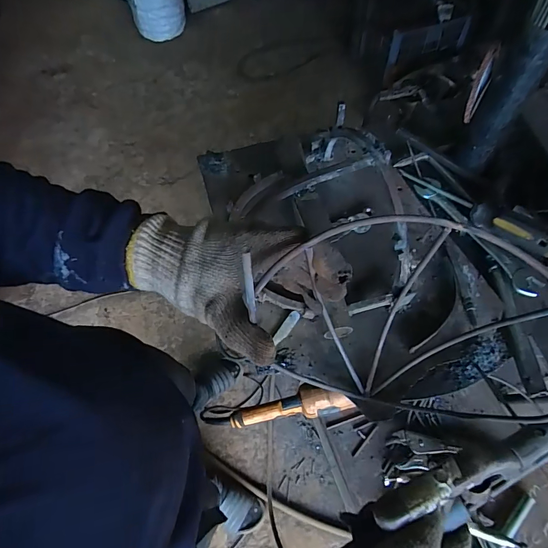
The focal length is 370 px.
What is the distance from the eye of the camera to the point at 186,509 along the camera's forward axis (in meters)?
0.367

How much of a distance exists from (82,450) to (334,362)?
0.256 m

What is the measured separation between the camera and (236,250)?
268 millimetres

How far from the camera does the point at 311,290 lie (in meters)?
0.338

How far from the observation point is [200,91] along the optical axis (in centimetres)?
195.5

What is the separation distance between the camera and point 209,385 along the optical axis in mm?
1200

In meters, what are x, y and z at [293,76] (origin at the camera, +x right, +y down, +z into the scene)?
(0.103, -1.036, 1.926)

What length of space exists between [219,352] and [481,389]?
32.67 inches

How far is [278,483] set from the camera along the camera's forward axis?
1.089 m

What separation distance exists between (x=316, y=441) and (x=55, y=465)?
3.376ft

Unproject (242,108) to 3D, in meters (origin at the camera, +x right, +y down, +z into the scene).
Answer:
(-0.162, -0.867, 1.940)

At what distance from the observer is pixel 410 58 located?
1863mm

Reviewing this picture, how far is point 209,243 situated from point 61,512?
7.25 inches

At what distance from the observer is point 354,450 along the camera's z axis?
2.156 feet

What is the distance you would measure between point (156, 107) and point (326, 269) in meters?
1.979

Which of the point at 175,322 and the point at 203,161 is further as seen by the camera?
the point at 175,322

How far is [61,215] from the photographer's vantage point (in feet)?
0.922

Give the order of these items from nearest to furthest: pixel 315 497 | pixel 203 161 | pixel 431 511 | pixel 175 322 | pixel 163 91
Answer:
1. pixel 431 511
2. pixel 203 161
3. pixel 315 497
4. pixel 175 322
5. pixel 163 91

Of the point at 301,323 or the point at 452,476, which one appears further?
the point at 301,323

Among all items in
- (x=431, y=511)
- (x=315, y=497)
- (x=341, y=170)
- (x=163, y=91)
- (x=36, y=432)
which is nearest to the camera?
(x=36, y=432)

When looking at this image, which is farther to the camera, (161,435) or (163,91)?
(163,91)

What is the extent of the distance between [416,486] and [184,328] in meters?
1.117

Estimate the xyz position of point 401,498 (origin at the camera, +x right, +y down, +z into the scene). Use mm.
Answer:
(105, 184, 298)
